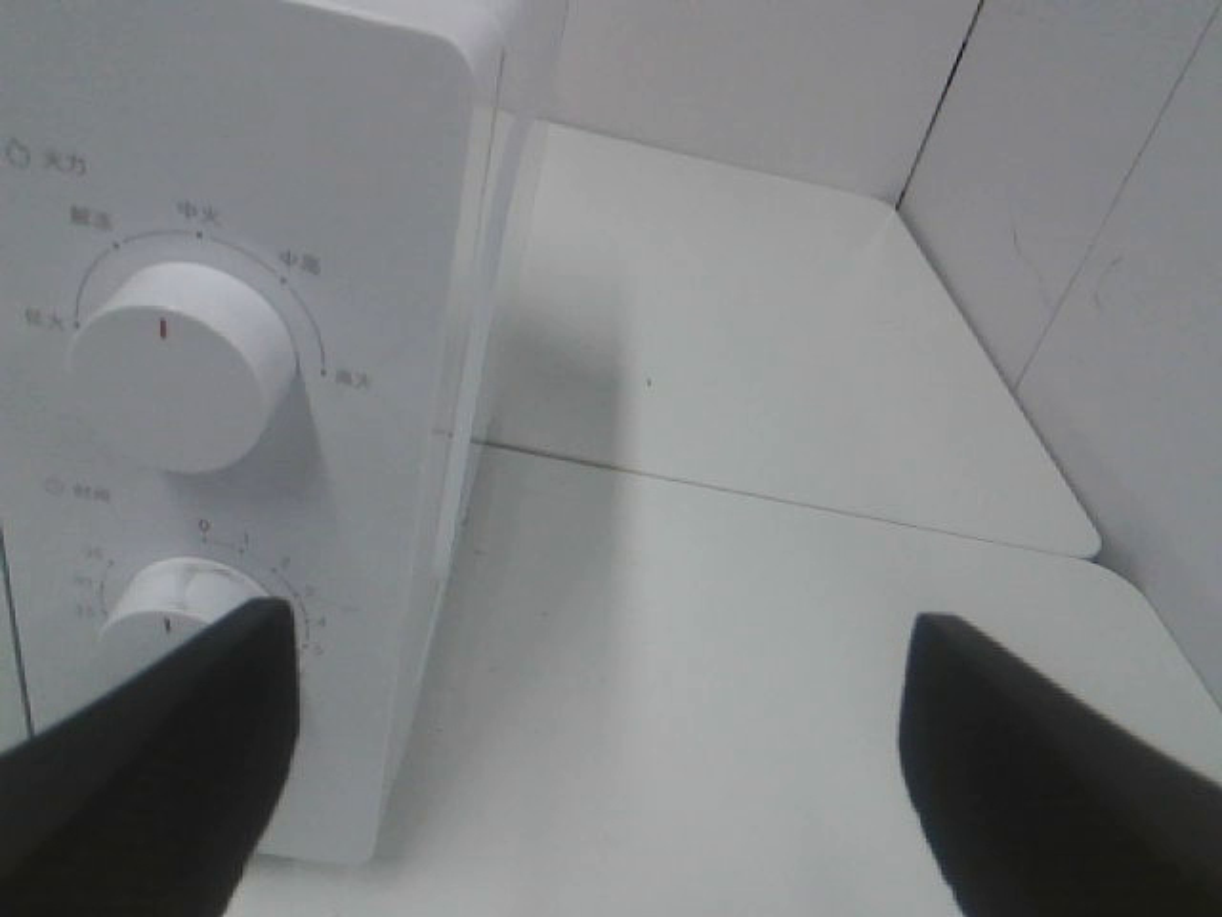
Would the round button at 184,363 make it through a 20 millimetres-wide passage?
No.
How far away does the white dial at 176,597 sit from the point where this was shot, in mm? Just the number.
212
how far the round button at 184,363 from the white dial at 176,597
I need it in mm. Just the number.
63
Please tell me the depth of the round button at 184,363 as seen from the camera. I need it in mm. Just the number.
177
